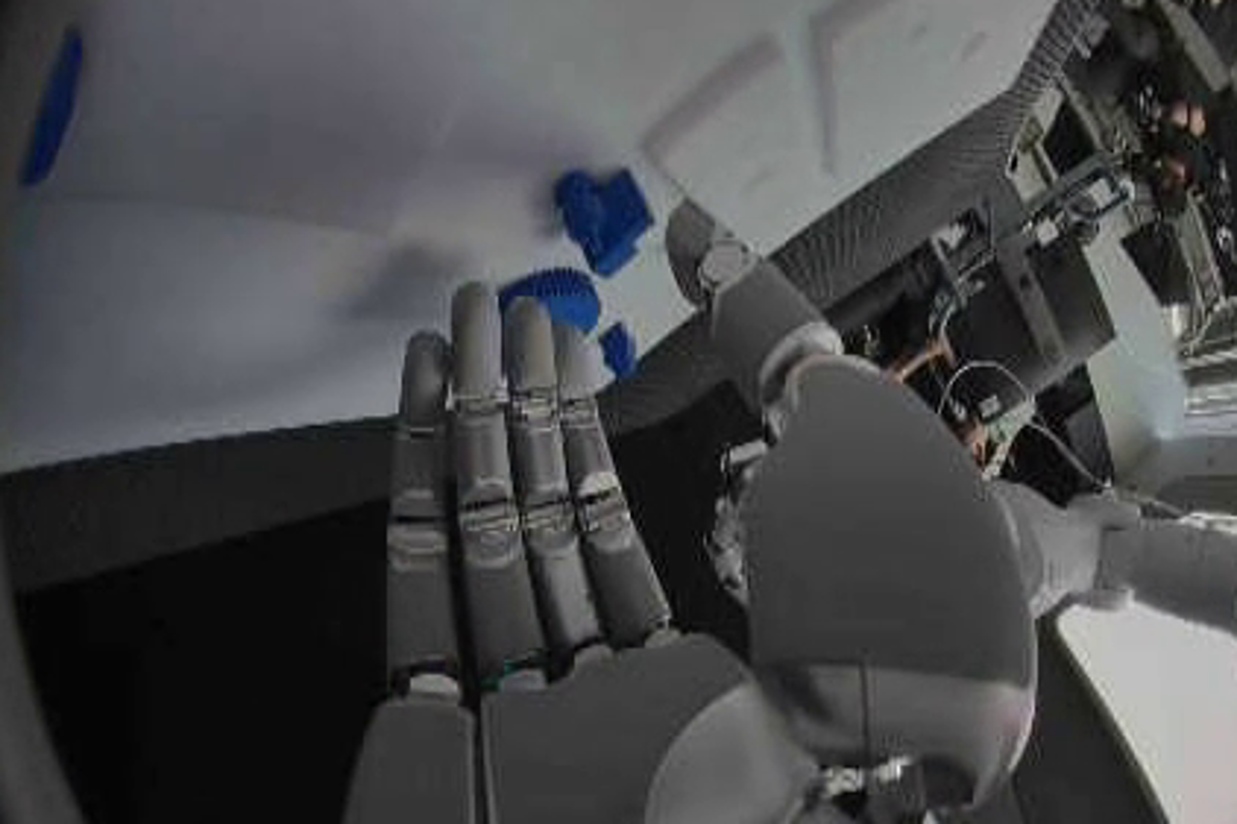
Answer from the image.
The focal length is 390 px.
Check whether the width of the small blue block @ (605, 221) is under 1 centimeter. No.
